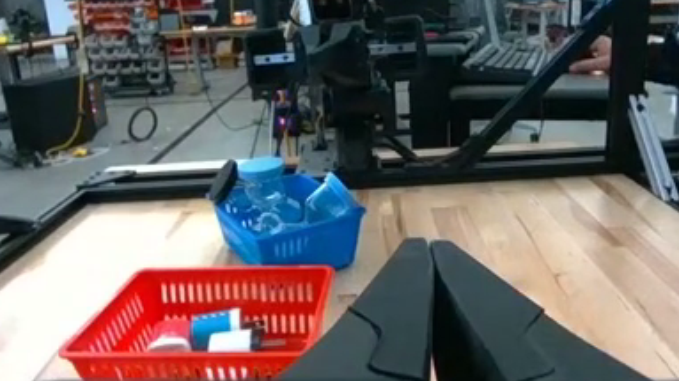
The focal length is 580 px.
i need the depth for point (87, 197)
I need it in meters. -> 0.772
i need the depth for point (339, 108)
I need it in meters. -> 0.735
i need the depth for point (20, 335)
I need it in meters. -> 0.494
i need the depth for point (295, 231)
I need it in meters. -> 0.534
i need the depth for point (357, 342)
I need it in meters. -> 0.067
i need the depth for point (305, 311)
I need it in meters. -> 0.466
